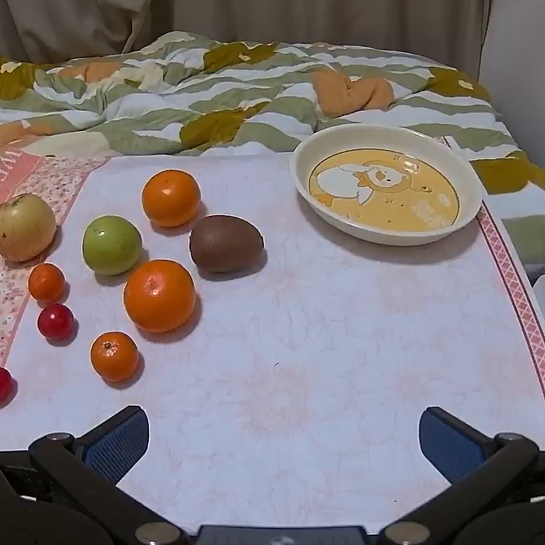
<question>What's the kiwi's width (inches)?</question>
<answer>Best guess: 2.5 inches.</answer>
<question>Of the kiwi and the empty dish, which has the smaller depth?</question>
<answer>It's the kiwi.</answer>
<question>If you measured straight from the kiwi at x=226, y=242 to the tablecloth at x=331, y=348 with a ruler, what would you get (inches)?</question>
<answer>They're about 4.8 inches apart.</answer>
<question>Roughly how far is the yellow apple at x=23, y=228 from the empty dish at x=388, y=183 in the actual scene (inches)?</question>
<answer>Estimated: 15.1 inches.</answer>
